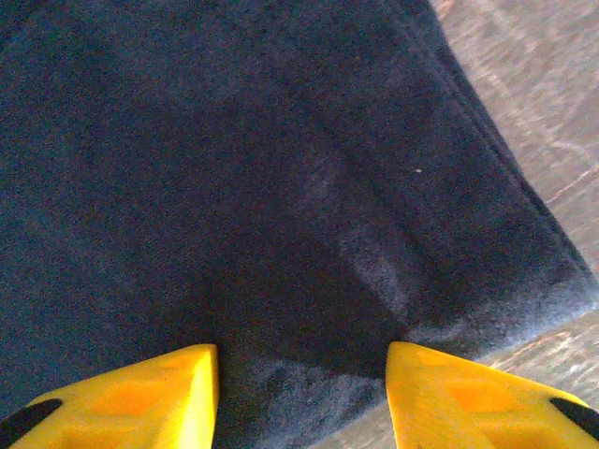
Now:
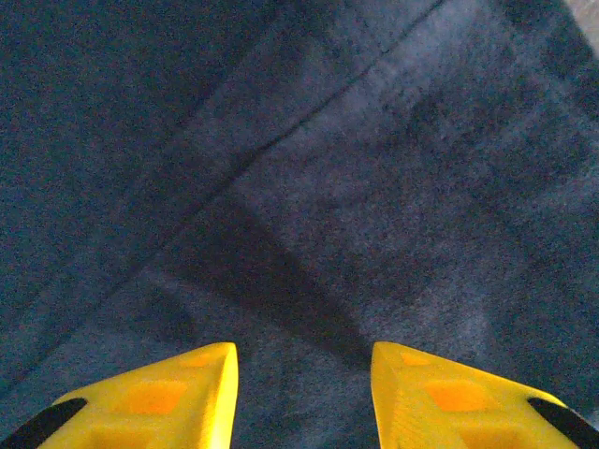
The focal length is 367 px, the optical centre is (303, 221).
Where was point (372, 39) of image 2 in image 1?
out of view
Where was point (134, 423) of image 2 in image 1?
on the gripper
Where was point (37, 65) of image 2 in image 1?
out of view
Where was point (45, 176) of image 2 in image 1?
out of view
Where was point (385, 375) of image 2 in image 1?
on the gripper
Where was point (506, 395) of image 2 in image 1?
on the gripper
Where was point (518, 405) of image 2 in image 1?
on the gripper
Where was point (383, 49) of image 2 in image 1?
out of view
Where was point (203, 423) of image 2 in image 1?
on the gripper
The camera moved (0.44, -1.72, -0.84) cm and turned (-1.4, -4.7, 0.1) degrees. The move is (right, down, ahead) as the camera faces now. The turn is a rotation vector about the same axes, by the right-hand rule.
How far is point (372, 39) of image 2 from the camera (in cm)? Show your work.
Same point in image 1: out of view, so can't triangulate
Depth by eye: about 7.6 cm
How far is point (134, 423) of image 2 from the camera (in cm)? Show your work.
Same point in image 1: it moves with the camera, so can't triangulate
Depth by eye: about 5.8 cm
